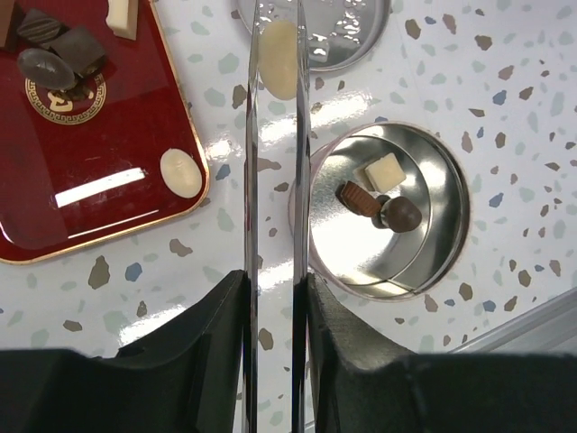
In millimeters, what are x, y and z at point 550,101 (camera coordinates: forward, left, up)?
(361, -266, 123)

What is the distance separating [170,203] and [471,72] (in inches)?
12.13

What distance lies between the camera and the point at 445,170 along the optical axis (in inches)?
11.17

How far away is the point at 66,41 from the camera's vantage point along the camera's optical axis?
246 millimetres

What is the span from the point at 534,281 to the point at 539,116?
0.17m

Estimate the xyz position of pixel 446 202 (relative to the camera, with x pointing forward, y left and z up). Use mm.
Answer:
(302, -131, 15)

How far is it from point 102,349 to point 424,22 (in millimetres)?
404

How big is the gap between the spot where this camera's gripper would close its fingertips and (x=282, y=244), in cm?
16.0

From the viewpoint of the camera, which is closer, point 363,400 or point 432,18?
point 363,400

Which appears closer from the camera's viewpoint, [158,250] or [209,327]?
[209,327]

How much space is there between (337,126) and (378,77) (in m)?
0.06

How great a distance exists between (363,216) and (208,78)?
174mm

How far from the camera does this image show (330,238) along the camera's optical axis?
1.023ft

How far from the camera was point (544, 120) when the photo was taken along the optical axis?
0.36 metres

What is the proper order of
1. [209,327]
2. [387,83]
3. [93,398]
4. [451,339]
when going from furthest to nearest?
1. [451,339]
2. [387,83]
3. [209,327]
4. [93,398]

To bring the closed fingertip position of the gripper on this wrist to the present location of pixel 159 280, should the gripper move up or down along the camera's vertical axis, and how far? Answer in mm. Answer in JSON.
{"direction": "down", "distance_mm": 25}

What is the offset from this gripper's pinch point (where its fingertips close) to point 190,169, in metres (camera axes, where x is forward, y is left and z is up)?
(0.121, 0.071, 0.063)

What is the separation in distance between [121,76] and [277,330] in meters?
0.24

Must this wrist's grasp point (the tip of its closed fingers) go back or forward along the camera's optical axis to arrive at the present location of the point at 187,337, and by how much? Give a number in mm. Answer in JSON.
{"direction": "back", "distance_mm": 69}

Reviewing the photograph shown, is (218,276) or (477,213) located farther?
(477,213)

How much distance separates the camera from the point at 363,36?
0.31 metres

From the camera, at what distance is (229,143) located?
295mm

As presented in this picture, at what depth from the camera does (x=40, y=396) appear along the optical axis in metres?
0.03

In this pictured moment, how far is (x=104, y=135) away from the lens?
272 millimetres

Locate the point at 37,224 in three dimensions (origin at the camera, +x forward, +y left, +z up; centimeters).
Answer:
(26.5, 19.6, -0.4)

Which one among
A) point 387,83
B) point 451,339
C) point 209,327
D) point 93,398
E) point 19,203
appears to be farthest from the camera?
point 451,339

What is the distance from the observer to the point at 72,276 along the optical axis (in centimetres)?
27.3
